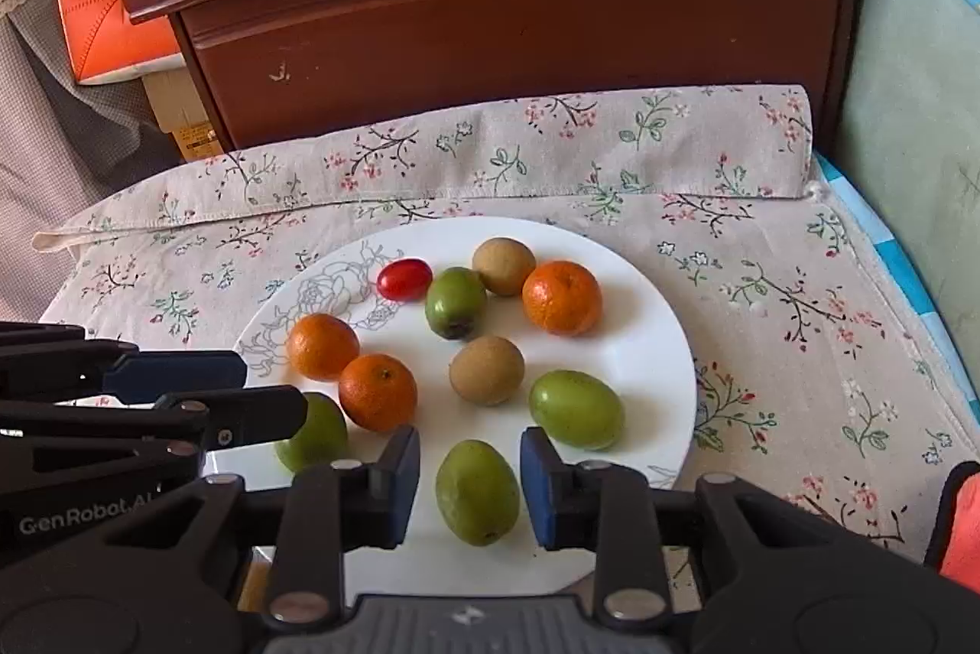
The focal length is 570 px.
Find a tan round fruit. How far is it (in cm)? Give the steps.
Position in the image: (488, 369)
Endpoints: (462, 397), (513, 345)
Span in pixels = √((513 − 462)² + (397 − 345)²) = 73 px
Physical span ≈ 2.9 cm
Distance = focal length × physical span / span in pixels = 570 × 2.9 / 73 = 22.6 cm
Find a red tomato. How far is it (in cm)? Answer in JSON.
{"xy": [404, 279], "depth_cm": 26.8}
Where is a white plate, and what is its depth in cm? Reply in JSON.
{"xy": [637, 352], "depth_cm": 22.9}
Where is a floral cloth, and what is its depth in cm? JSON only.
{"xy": [828, 393], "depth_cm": 21.2}
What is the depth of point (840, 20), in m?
0.271
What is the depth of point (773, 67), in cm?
30.3
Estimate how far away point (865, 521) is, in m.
0.166
